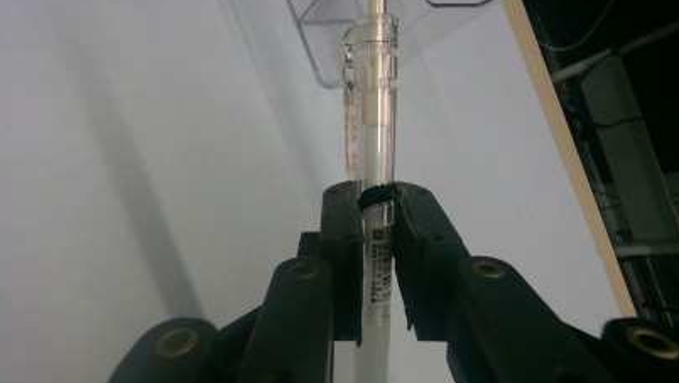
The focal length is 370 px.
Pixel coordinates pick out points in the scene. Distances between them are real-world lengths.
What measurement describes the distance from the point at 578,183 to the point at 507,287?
0.443 metres

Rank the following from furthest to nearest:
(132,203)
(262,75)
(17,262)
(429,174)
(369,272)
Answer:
(429,174)
(262,75)
(132,203)
(17,262)
(369,272)

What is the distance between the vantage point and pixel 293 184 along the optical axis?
0.198 m

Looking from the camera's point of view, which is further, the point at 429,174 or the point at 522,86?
the point at 522,86

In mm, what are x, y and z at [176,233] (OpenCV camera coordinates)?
(-72, 19, 162)

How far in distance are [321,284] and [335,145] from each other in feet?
0.522

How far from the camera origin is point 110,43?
162mm

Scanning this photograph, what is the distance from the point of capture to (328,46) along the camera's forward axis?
0.734ft

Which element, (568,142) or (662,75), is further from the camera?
(662,75)

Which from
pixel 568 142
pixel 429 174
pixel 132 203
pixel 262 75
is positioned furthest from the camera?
pixel 568 142

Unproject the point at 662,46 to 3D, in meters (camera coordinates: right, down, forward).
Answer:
(1.160, -0.521, 1.299)

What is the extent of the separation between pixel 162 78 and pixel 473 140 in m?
0.227

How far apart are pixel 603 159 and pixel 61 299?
2.070 metres

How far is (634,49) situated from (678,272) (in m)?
1.089

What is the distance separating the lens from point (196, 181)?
0.562 feet

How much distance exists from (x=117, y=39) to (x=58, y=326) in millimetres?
121

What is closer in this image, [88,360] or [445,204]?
[88,360]

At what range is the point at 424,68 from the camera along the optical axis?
27.9 cm

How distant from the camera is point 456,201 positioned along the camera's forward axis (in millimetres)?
269

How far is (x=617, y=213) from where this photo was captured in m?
1.717

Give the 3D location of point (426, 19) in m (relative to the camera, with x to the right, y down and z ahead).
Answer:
(0.039, -0.077, 0.164)

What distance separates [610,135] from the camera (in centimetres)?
145.3

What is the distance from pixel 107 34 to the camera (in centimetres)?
16.2
